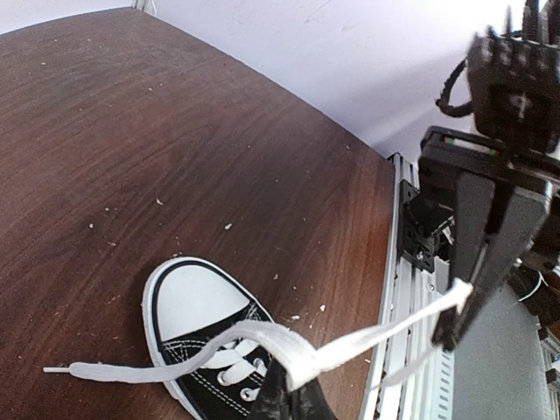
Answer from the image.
### Tell me if point (388, 12) is nearer to the camera than 90 cm. Write 1 for yes and 0 for no.
1

### Point (66, 24) or point (176, 403): which one is nearer the camera?
point (176, 403)

### Pick the farther one: point (85, 236) or point (52, 368).
point (85, 236)

### Point (63, 252) and point (521, 86): which of them is farther from the lens?
point (63, 252)

### Distance, point (176, 403) to point (63, 252)? (in centimeters) No need to be exact.
14

